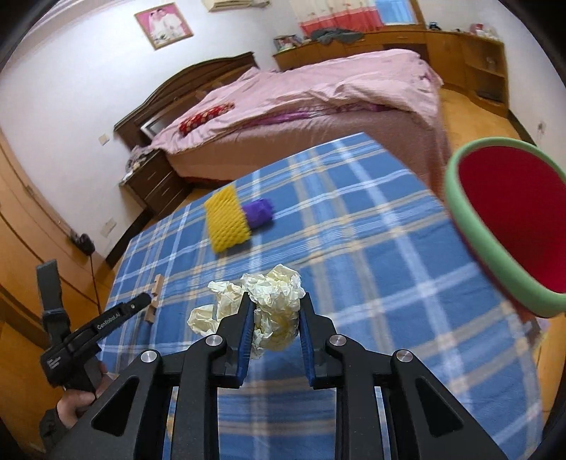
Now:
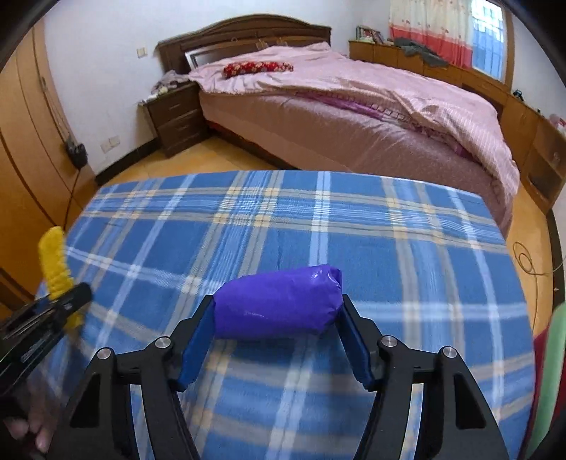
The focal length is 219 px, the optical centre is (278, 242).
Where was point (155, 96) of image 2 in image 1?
[131, 173]
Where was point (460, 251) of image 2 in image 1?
[337, 169]
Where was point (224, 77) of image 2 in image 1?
[181, 135]
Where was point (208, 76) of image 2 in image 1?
[168, 140]
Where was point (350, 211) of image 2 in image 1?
[269, 183]
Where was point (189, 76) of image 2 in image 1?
[153, 145]
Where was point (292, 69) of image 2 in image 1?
[233, 106]
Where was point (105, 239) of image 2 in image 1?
[148, 257]
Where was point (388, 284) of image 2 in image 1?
[290, 201]
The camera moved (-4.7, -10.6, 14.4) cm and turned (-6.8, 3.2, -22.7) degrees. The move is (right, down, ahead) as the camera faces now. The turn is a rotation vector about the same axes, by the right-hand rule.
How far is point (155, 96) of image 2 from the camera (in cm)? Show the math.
Match in image 1: (131, 173)
Lens distortion: too large to triangulate
Depth by eye ≈ 111.6 cm
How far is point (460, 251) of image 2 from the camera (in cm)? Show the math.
Match in image 1: (337, 169)
Lens distortion: too large to triangulate
Depth by eye ≈ 13.8 cm
